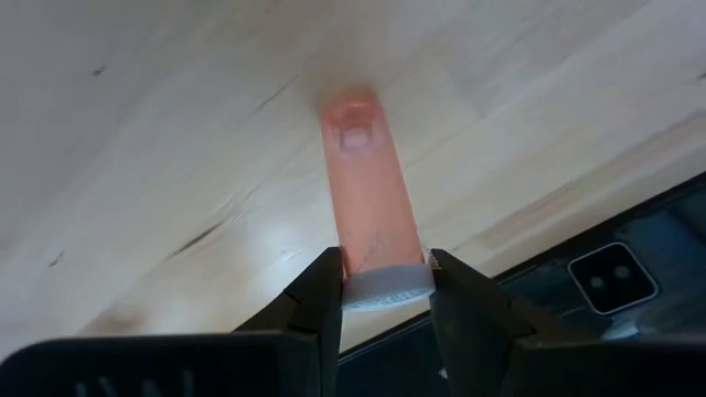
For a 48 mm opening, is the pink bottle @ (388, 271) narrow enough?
Yes
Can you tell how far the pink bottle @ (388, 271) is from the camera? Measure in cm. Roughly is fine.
Estimated at 9 cm.
